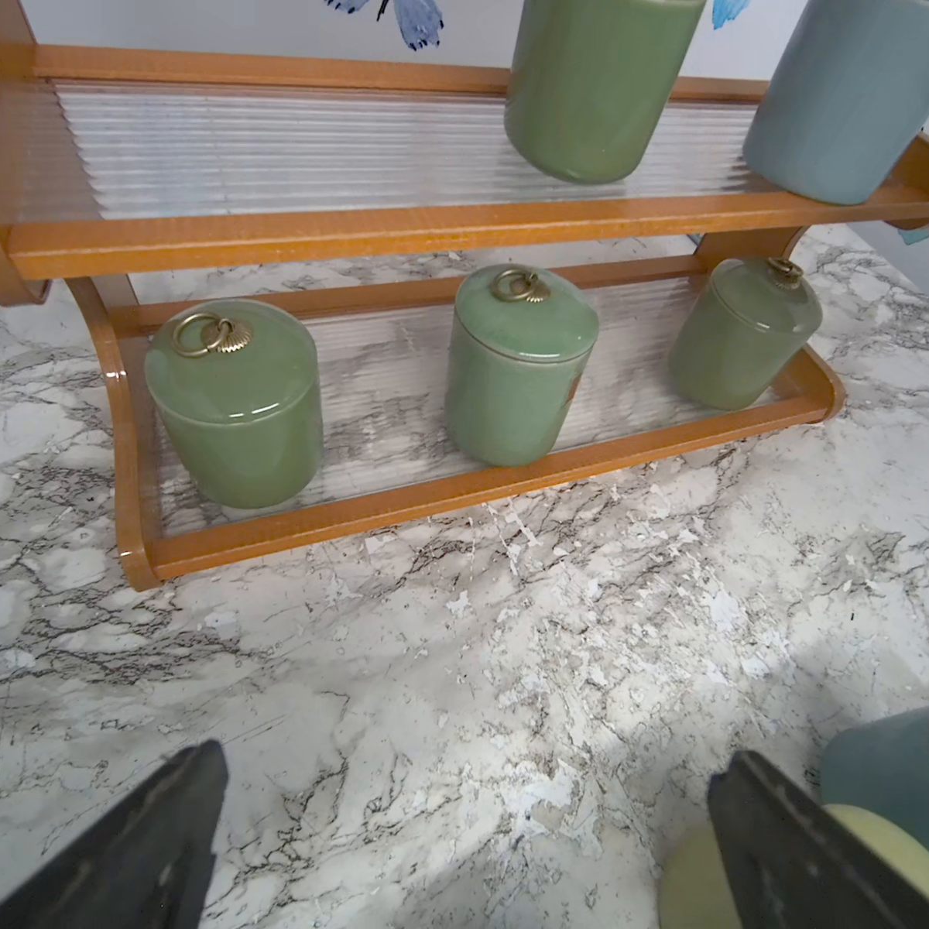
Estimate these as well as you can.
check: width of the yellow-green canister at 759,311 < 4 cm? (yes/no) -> No.
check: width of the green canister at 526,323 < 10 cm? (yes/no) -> Yes.
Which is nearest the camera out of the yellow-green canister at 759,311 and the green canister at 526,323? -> The green canister.
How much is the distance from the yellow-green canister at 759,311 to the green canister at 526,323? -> Approx. 17.0 cm.
